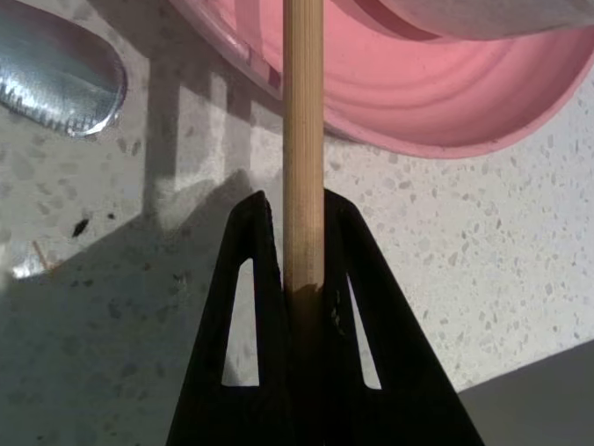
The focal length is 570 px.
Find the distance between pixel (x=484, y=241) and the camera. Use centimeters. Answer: 20.6 cm.
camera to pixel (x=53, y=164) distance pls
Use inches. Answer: 4.5 in.
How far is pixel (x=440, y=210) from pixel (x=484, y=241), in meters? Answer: 0.026 m.
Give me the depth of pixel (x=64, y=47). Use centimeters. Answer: 11.1 cm.
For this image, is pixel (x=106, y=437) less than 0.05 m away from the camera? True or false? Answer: False.
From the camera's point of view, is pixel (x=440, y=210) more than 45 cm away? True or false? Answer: False.
